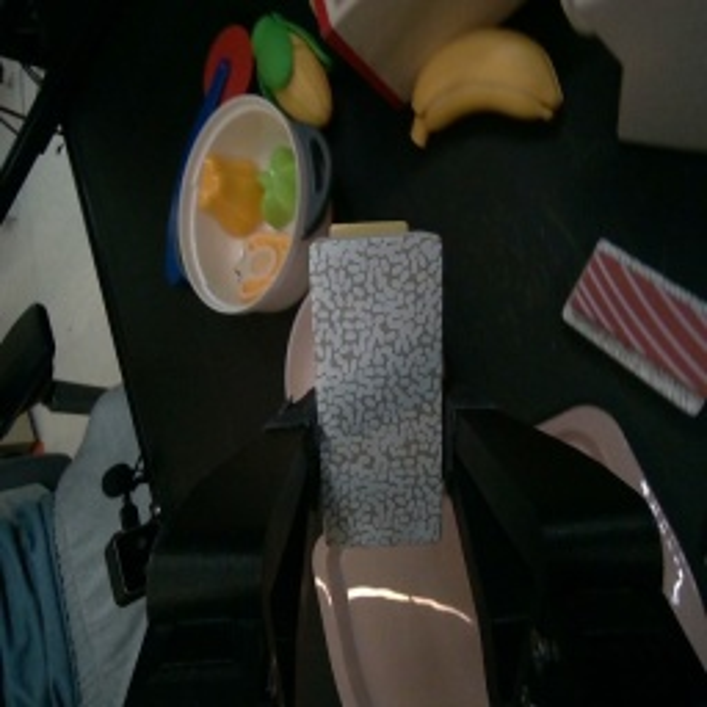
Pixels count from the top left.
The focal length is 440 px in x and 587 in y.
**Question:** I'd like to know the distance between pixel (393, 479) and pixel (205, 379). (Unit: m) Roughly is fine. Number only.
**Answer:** 0.32

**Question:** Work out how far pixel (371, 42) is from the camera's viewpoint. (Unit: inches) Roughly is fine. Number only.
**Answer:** 10

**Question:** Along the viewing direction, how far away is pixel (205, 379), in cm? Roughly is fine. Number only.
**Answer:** 40

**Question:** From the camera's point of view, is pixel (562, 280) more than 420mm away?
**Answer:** No.

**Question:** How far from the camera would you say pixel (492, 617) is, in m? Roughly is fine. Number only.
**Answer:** 0.10

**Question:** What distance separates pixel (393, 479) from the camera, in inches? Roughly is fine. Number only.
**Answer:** 5

